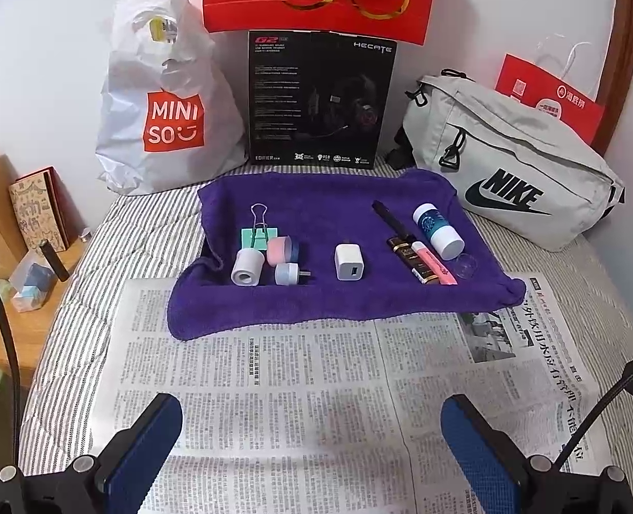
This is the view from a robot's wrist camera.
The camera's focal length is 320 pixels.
Input: Next, the distance between the purple towel at (332, 305) and the newspaper at (296, 412). Answer in cm.
Output: I get 10 centimetres.
Input: From this vantage point, how far off is the newspaper at (296, 412) (cm)?
Output: The depth is 23 centimetres.
Input: Please report the distance between the lens and the black box at (322, 101). Answer in cm.
Output: It's 44 centimetres away.
Input: Please report the distance between the lens and the purple towel at (332, 305). Answer in cm.
Output: I'd estimate 29 centimetres.
Input: What is the distance between the camera and the surface at (409, 490) (cm)?
Output: Roughly 18 centimetres from the viewpoint.
